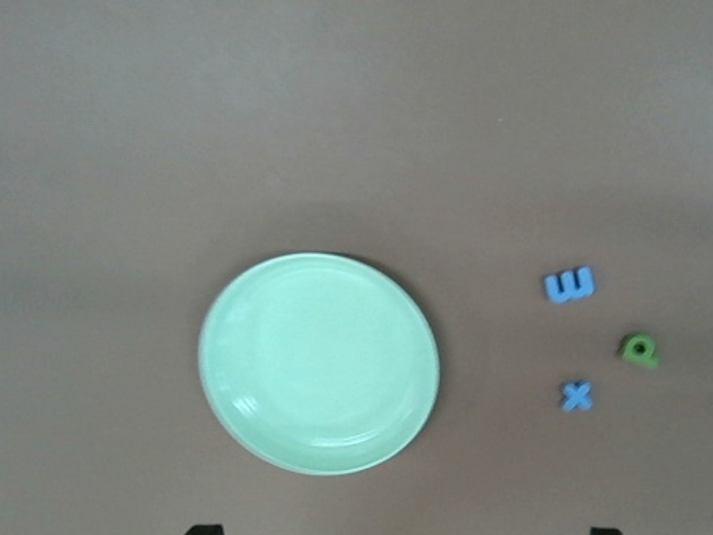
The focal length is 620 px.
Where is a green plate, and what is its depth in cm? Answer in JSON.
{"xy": [318, 353], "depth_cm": 53.4}
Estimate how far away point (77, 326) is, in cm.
53.6
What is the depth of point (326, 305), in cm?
52.0
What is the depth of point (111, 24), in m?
0.460
